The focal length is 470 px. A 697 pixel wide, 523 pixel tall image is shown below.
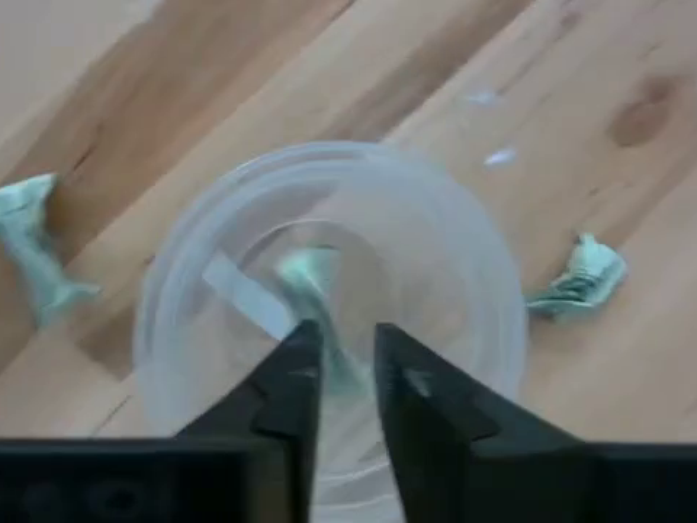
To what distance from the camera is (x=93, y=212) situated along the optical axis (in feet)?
0.53

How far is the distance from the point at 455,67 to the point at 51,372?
191 millimetres

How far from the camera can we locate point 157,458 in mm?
33

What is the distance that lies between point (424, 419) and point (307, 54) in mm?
146

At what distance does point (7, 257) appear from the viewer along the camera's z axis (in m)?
0.16

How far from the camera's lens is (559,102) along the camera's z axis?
0.20 metres

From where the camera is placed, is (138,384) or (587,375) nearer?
(138,384)

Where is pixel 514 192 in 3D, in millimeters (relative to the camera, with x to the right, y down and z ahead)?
(67, -28, 196)

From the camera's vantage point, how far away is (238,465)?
0.03m

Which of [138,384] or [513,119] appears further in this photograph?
[513,119]

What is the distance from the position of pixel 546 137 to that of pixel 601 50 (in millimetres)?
43

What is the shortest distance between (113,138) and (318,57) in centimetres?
8.1

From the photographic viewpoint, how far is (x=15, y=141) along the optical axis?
15.5cm

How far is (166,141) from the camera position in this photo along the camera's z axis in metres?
0.17

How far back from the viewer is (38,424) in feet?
0.54

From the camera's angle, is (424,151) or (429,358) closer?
(429,358)

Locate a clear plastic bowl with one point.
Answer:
(452, 247)

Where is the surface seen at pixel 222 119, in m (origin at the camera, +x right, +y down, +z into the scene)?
(-0.046, -0.052, 0.170)
